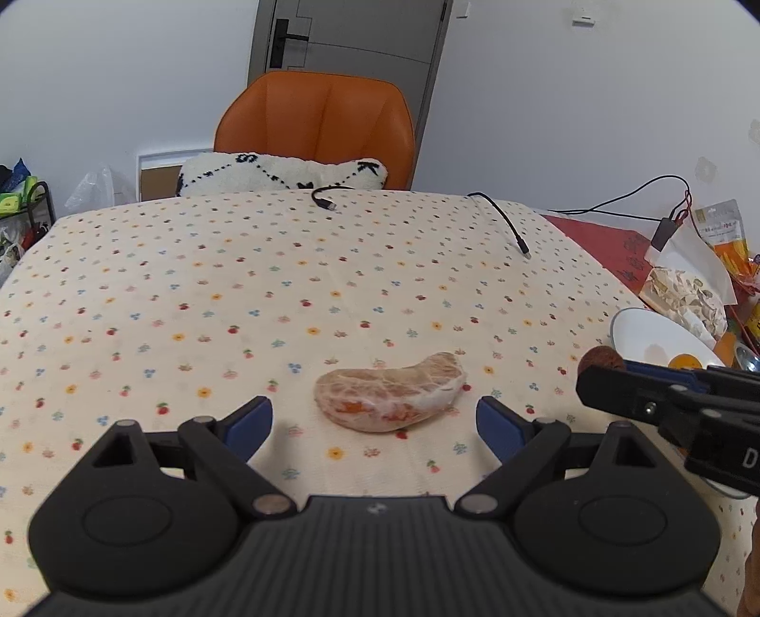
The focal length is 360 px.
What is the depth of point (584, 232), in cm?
54.4
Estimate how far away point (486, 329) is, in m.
0.263
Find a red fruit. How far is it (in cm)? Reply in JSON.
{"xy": [601, 359], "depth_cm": 13.2}
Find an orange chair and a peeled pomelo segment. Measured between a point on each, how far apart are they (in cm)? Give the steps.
Orange chair: at (316, 124), depth ≈ 76.5 cm
Peeled pomelo segment: at (391, 394), depth ≈ 17.1 cm
Difference across the image ≈ 53.3 cm
Depth difference = 76.5 - 17.1 = 59.4 cm
Distance = sqrt(difference across the image^2 + depth difference^2) = sqrt(53.3^2 + 59.4^2) = 79.8 cm
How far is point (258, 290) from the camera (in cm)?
25.2
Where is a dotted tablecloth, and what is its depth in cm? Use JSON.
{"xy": [285, 285], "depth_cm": 26.2}
